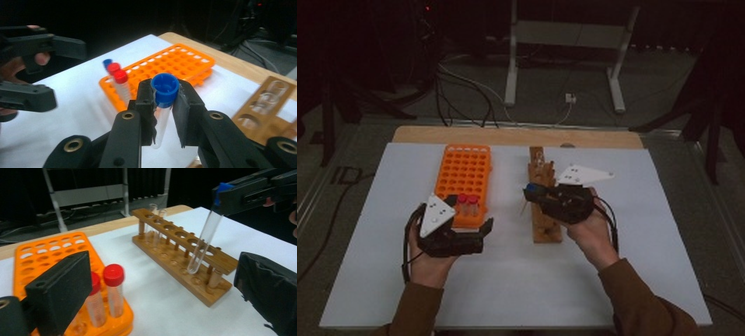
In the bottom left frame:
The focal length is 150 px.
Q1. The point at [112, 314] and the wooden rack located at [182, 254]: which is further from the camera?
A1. Looks like the wooden rack located at [182, 254].

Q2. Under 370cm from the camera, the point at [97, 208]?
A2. yes

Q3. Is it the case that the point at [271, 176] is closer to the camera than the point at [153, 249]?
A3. yes

